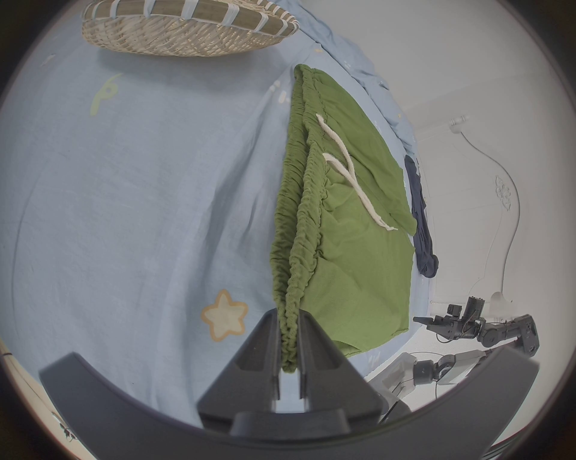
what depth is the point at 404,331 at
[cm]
Approximately 30.6 centimeters.
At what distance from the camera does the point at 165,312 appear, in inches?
Approximately 2.9 inches.
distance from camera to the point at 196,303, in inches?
Approximately 3.5 inches.
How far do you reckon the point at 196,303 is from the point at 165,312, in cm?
Approximately 2.2 centimeters.
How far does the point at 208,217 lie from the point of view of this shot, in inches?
Approximately 4.0 inches.
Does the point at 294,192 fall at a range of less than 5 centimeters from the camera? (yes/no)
No.
